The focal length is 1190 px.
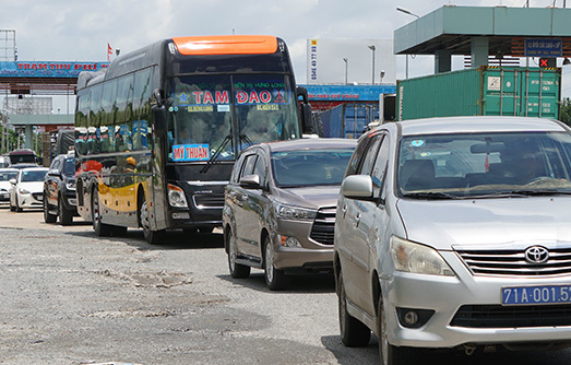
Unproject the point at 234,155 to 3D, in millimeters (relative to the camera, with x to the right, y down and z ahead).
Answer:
(-873, -455, 20201)

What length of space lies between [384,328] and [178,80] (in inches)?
538

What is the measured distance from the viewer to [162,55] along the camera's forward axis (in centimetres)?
2068

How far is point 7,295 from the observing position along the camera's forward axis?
529 inches

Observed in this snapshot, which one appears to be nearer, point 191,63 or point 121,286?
point 121,286

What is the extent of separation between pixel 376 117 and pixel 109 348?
155 feet

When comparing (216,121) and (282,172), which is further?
(216,121)

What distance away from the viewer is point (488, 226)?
702 centimetres

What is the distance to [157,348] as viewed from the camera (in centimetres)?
928

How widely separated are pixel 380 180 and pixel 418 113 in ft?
108

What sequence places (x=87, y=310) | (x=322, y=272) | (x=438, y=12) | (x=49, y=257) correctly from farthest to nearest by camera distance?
(x=438, y=12), (x=49, y=257), (x=322, y=272), (x=87, y=310)

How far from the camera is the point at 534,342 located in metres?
6.92

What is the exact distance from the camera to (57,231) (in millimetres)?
28269

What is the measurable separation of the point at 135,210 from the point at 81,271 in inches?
231

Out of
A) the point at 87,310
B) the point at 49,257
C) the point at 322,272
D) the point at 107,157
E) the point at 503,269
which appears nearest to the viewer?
the point at 503,269

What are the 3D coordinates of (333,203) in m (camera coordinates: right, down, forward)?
(0.53, 0.23, 13.08)

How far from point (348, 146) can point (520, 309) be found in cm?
831

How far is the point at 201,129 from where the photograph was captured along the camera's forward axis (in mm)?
20351

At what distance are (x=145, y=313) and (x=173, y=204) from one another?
27.6ft

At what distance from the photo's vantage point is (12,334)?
400 inches

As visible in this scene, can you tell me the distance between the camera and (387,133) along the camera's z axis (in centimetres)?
868

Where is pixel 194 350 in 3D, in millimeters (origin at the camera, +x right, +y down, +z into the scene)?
(-696, 1286, 9149)

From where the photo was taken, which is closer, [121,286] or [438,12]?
[121,286]
